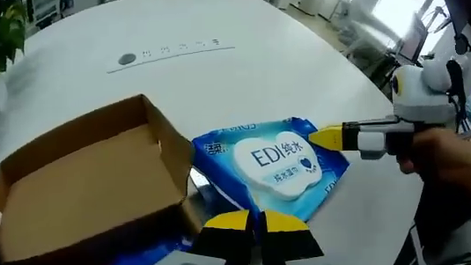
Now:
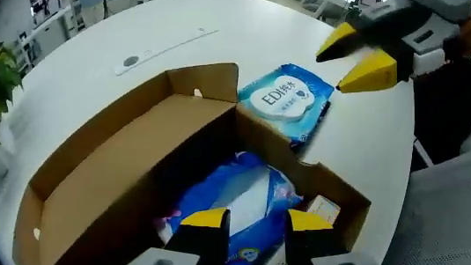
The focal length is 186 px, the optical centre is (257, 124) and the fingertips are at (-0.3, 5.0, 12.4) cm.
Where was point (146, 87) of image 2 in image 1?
[115, 109]
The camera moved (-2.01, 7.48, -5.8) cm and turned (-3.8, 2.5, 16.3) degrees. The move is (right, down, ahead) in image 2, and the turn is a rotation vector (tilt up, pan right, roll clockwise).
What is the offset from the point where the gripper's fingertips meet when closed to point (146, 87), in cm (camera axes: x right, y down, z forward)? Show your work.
Same point in image 1: (115, 109)
Lens distortion: too large to triangulate
Depth: about 23.3 cm
Right of the camera: about -16.3 cm
Down from the camera: about -5.4 cm
Offset = (right, down, depth) - fingertips = (-16.3, -5.4, 23.3) - (-0.3, 5.0, 12.4) = (-16.0, -10.4, 10.9) cm
Between the fingers? no
